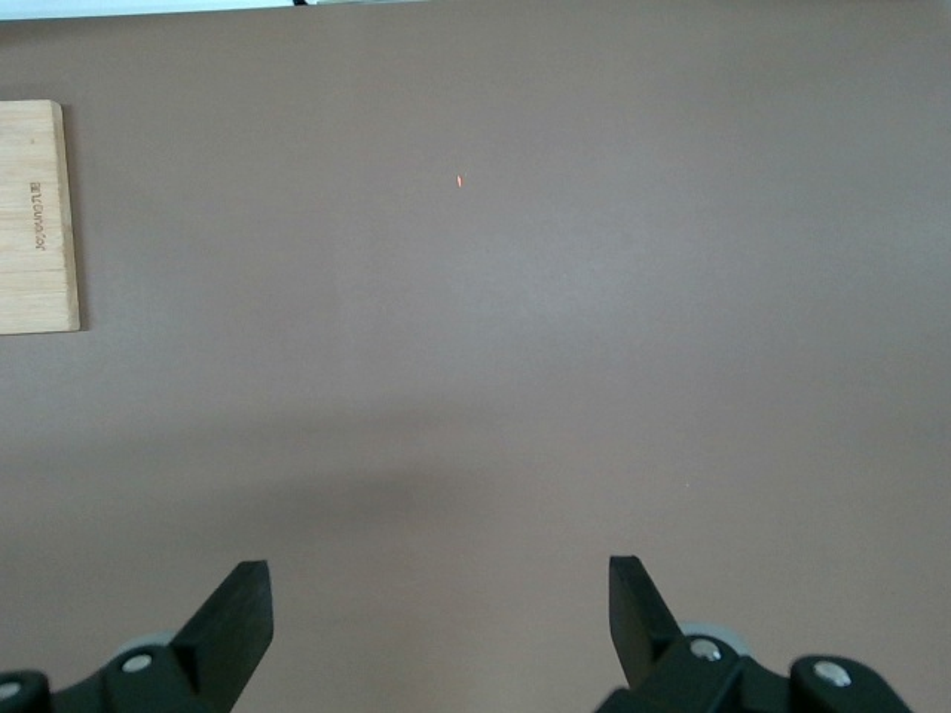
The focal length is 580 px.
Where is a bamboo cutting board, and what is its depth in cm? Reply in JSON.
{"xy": [37, 263], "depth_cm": 59.2}
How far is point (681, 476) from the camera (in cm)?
63.1
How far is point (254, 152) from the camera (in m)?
0.607
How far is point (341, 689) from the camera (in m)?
0.638
